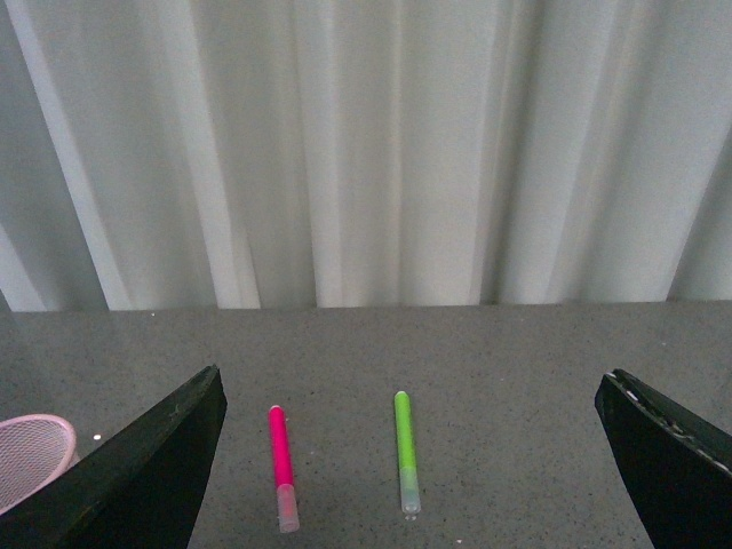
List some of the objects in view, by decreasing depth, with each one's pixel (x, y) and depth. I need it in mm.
1. pink marker: [284, 476]; 395 mm
2. green marker: [410, 493]; 383 mm

